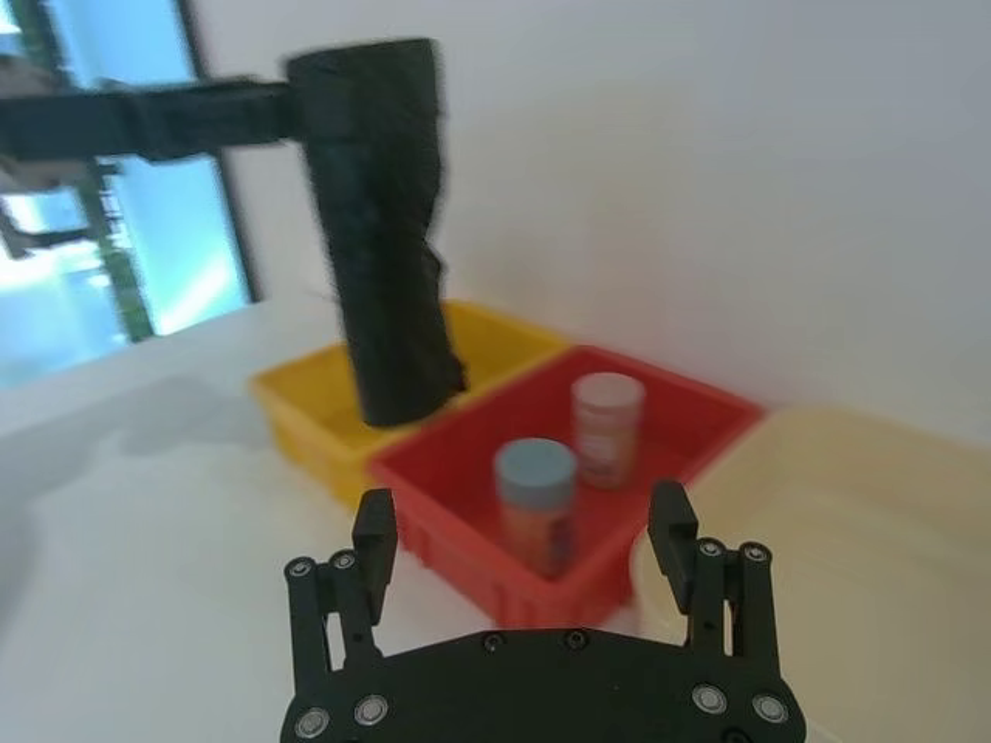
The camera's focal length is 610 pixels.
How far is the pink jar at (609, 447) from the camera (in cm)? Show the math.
Real span ≈ 8.9 cm
Edges: (609, 373), (609, 488)
Span in the image = 488 − 373 = 115 px
Distance from the camera = focal length × real span / span in the image = 610 × 8.9 / 115 = 47.2 cm
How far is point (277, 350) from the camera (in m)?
0.73
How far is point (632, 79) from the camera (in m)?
0.45
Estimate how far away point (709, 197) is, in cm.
44.8
